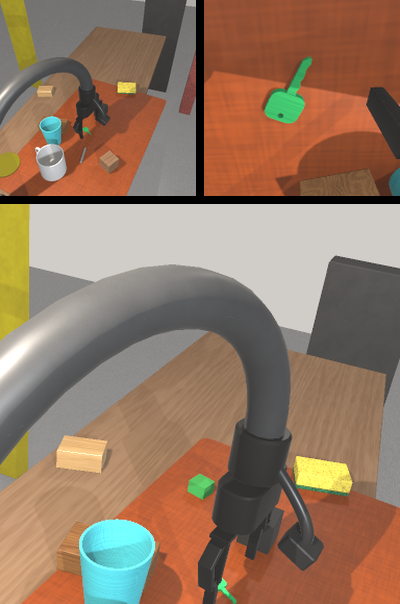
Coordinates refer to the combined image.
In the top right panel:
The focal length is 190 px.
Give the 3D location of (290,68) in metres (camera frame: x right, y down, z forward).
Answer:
(-0.007, -0.018, 0.110)

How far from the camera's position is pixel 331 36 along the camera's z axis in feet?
0.327

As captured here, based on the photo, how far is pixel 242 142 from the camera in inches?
5.76

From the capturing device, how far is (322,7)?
9.0 centimetres

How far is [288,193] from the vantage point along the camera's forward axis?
18.7cm

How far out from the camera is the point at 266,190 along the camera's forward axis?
18.3 centimetres

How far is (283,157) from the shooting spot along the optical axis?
15.8 cm

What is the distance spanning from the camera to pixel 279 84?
0.117m

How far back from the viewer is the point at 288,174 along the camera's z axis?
17.1cm

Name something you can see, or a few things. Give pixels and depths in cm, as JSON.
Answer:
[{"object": "key", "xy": [288, 99], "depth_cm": 12.0}]
